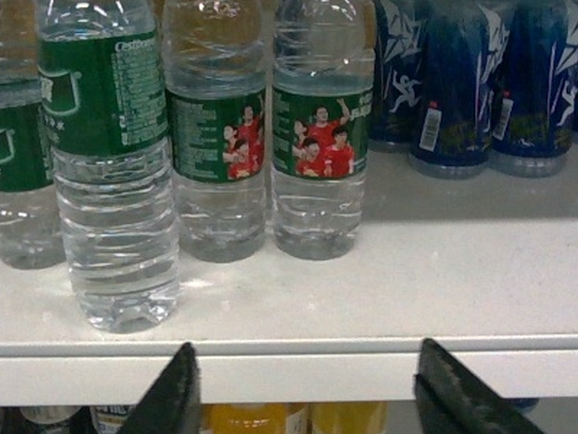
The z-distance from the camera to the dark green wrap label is 0.26m.
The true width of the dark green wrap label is 0.05m.
